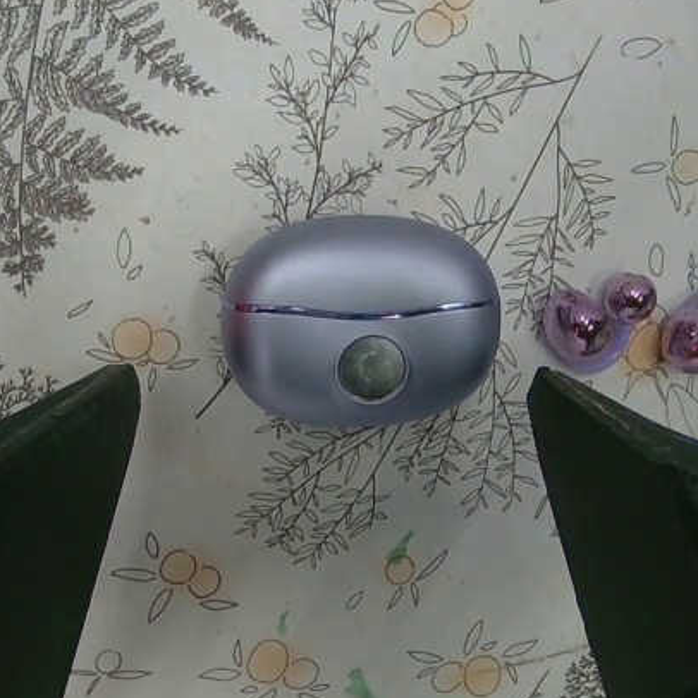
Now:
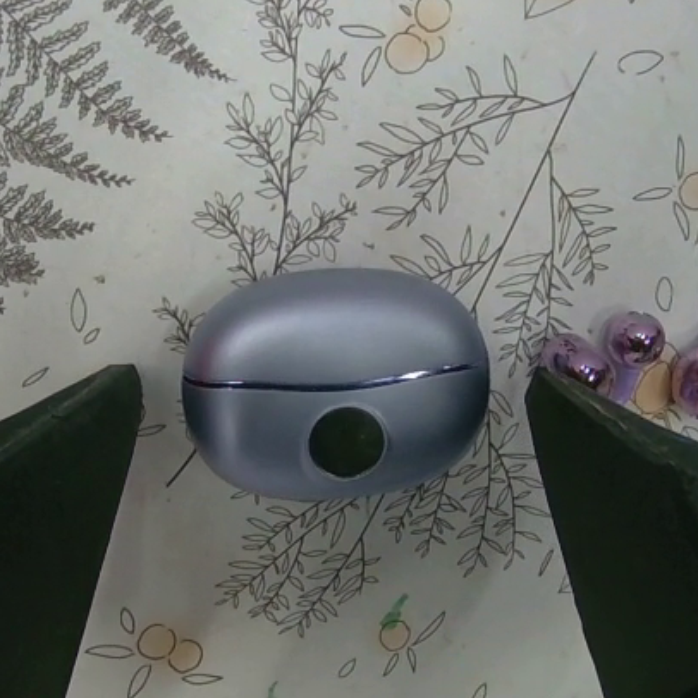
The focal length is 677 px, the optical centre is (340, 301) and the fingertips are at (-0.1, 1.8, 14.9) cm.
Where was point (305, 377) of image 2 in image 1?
[337, 306]
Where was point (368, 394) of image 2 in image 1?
[394, 324]
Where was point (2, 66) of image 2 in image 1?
[68, 19]
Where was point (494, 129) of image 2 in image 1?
[508, 101]
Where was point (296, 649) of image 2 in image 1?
[308, 579]
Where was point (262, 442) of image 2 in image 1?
[294, 364]
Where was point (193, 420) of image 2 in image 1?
[232, 343]
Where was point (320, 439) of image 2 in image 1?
[348, 363]
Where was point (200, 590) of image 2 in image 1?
[221, 519]
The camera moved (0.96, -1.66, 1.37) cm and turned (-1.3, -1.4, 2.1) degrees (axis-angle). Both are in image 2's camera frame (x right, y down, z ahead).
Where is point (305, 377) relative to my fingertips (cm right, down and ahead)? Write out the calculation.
Match in image 1: (337, 306)
Lens distortion: small
Corrected for the turn = (337, 306) rotated by (1.3, 1.4, -2.1) degrees = (353, 290)
Disparity in y = 290 - 377 = -87 px
Pixels from centre = 290 - 301 = -11 px
Depth = (focal length * move down - pixels from centre * move ahead) / disparity = (677 * (-1.66) - (-11) * 1.37) / (-87) = (-1123.82 - (-15.07)) / (-87) = -1108.75 / (-87) = 12.7 cm
Right of the camera = (x - centre x) * depth / focal length = (305 - 340) * 12.7 / 677 = -0.7 cm
Down from the camera = (y - centre y) * depth / focal length = (377 - 301) * 12.7 / 677 = 1.4 cm
From the fingertips = (right, down, depth) - fingertips = (-0.7, 1.4, 12.7) - (-0.1, 1.8, 14.9) = (-0.6, -0.4, -2.2) cm
Between the fingers? no
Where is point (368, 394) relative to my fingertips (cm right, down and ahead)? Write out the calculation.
Match in image 1: (394, 324)
Lens distortion: small
Corrected for the turn = (394, 324) rotated by (1.3, 1.4, -2.1) degrees = (411, 306)
Disparity in y = 306 - 394 = -88 px
Pixels from centre = 306 - 301 = 5 px
Depth = (focal length * move down - pixels from centre * move ahead) / disparity = (677 * (-1.66) - 5 * 1.37) / (-88) = (-1123.82 - 6.85) / (-88) = -1130.67 / (-88) = 12.8 cm
Right of the camera = (x - centre x) * depth / focal length = (368 - 340) * 12.8 / 677 = 0.5 cm
Down from the camera = (y - centre y) * depth / focal length = (394 - 301) * 12.8 / 677 = 1.8 cm
From the fingertips = (right, down, depth) - fingertips = (0.5, 1.8, 12.8) - (-0.1, 1.8, 14.9) = (0.6, 0.0, -2.1) cm
Between the fingers? maybe
